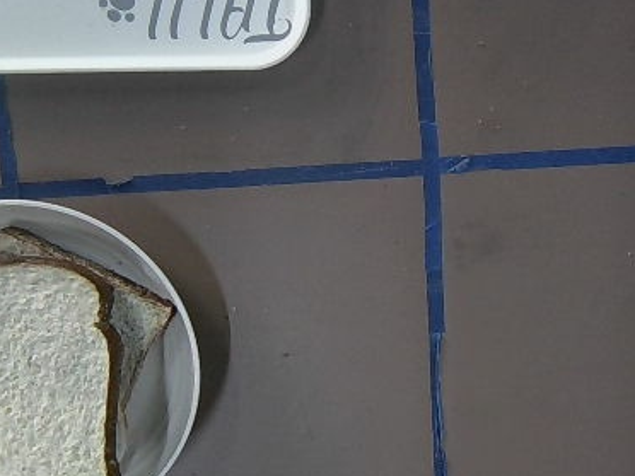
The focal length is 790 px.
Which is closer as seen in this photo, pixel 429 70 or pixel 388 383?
pixel 429 70

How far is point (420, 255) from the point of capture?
1.541 feet

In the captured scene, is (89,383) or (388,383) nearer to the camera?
(89,383)

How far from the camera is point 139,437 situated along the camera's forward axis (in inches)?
19.31

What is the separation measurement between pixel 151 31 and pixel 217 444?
0.815 feet

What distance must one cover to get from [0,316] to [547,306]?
31.1 cm

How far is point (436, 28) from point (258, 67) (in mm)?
103

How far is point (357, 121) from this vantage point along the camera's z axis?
1.508 feet

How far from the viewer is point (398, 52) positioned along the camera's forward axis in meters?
0.452

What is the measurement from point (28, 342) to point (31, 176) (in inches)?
3.81

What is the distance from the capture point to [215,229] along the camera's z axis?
1.559 ft

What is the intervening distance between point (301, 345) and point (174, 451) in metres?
0.094

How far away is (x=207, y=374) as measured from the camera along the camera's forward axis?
0.489 m

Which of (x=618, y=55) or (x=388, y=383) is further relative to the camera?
(x=388, y=383)

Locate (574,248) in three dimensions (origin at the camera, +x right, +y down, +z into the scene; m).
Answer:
(0.153, 0.006, 0.463)

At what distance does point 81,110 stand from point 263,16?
0.387ft

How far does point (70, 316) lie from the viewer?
0.448 meters

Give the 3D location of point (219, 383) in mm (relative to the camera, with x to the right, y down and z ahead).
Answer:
(-59, 88, 490)

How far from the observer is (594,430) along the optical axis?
18.90 inches

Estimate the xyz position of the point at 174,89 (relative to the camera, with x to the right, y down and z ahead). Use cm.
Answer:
(-8.1, -8.5, 46.4)

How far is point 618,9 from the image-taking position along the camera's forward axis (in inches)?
17.28
